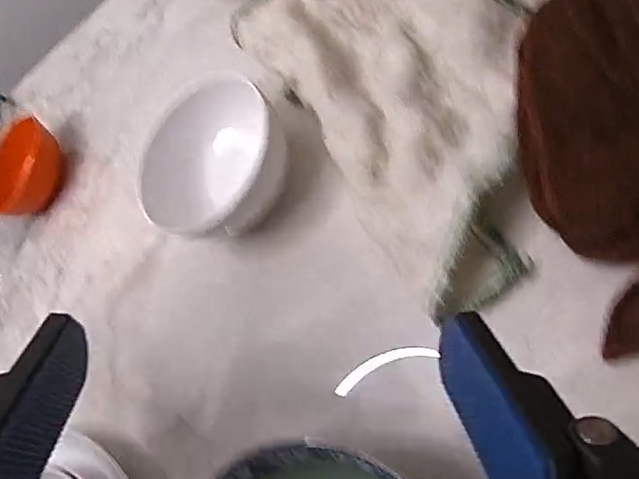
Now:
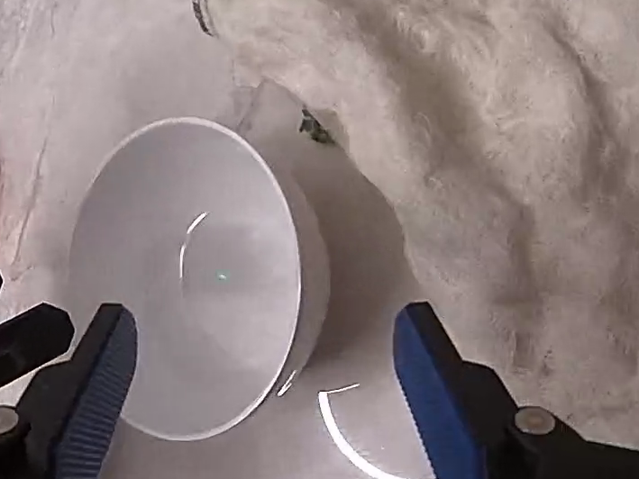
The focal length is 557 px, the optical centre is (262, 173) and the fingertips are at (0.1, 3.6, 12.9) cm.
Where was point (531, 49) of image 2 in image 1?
[391, 39]
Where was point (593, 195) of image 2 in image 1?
[415, 101]
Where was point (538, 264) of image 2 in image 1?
[385, 135]
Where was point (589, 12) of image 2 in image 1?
[423, 19]
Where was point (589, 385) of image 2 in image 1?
[412, 191]
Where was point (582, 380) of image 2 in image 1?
[408, 189]
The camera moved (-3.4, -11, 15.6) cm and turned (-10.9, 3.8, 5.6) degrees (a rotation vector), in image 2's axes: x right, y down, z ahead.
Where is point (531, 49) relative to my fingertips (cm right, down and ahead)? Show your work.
Match in image 1: (391, 39)
Lens distortion: too large to triangulate
Estimated depth ≈ 15.0 cm
Right of the camera ≈ 8.1 cm
Down from the camera ≈ -3.7 cm
Offset = (right, down, depth) - fingertips = (8.1, -3.7, 15.0) - (0.1, 3.6, 12.9) = (8.0, -7.3, 2.1) cm
Between the fingers? no
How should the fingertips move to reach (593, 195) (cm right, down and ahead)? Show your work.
Match in image 1: (415, 101)
Lens distortion: too large to triangulate
Estimated depth ≈ 13.5 cm
Right of the camera ≈ 9.2 cm
Down from the camera ≈ 0.6 cm
Offset = (right, down, depth) - fingertips = (9.2, 0.6, 13.5) - (0.1, 3.6, 12.9) = (9.1, -3.0, 0.6) cm
Between the fingers? no
